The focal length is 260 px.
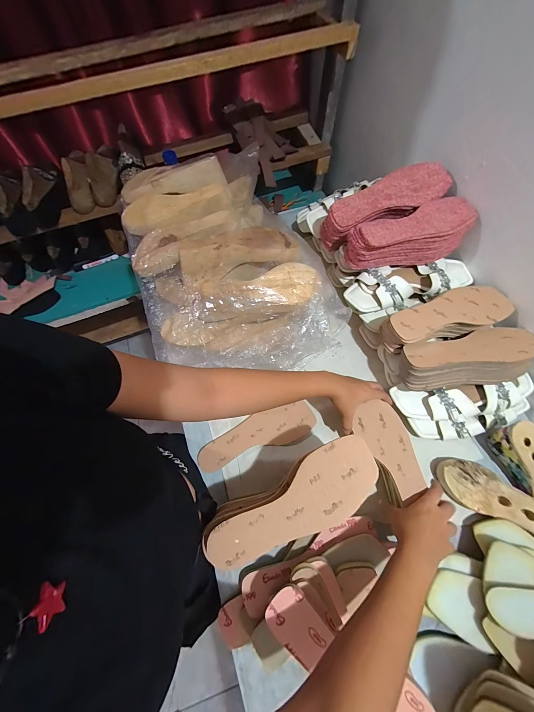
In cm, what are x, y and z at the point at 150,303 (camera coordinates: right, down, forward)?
(-20.4, -9.2, 45.3)

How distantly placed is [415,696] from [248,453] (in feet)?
1.219

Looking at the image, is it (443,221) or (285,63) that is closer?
(443,221)

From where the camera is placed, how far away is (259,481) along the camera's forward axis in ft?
1.649

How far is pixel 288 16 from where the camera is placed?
0.625m

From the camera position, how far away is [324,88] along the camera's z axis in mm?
728

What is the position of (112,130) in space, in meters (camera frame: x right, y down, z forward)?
(-0.488, -0.715, 0.804)

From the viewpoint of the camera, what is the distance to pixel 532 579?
1.272 ft

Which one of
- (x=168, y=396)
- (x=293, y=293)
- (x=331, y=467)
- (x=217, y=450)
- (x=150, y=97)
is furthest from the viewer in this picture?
(x=150, y=97)

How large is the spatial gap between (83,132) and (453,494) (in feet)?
4.263

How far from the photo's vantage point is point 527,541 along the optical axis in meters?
0.424

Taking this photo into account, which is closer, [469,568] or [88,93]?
[469,568]

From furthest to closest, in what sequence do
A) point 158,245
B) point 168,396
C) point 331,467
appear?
point 158,245, point 331,467, point 168,396

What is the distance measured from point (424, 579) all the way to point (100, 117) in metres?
1.276

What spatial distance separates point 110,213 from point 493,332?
0.973 metres

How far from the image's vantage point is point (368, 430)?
0.473 metres

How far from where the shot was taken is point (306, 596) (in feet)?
1.229

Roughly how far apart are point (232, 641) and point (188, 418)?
377 millimetres

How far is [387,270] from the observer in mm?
560

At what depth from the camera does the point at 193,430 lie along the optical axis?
544mm

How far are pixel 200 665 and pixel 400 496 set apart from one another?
3.537ft

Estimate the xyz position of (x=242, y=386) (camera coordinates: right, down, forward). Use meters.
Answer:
(-0.036, 0.043, 0.375)

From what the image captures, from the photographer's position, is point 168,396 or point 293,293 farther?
point 293,293
